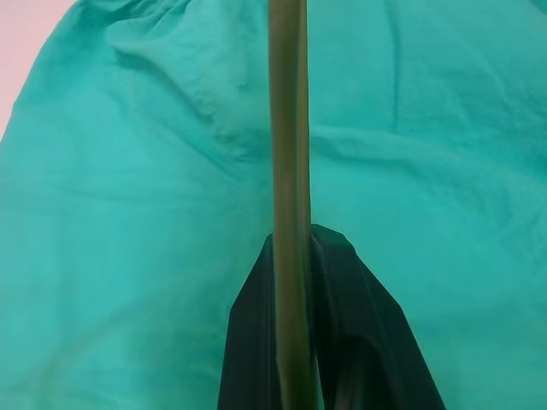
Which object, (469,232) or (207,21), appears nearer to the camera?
(469,232)

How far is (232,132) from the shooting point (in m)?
0.173

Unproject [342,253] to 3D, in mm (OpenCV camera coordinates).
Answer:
(15, 11, 76)

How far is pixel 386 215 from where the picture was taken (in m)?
0.147

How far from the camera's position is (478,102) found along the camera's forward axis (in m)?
0.153

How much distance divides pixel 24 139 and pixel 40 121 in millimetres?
15

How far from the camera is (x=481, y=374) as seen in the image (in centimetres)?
11.8

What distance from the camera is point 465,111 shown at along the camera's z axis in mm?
155

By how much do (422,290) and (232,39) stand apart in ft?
0.531

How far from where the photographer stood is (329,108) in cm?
16.1

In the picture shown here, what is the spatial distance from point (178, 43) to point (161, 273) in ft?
0.448

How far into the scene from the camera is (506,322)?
0.404 ft

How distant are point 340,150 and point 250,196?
0.048 m

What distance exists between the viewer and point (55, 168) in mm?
198

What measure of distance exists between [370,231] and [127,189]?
0.125 metres

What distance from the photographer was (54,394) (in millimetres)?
144

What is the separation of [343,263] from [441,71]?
130mm

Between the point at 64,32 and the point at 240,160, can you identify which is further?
the point at 64,32

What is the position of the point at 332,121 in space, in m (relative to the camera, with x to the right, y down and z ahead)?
(0.027, -0.040, 0.159)

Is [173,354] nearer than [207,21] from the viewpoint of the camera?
Yes

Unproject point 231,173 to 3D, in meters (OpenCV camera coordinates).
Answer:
(-0.022, -0.016, 0.170)
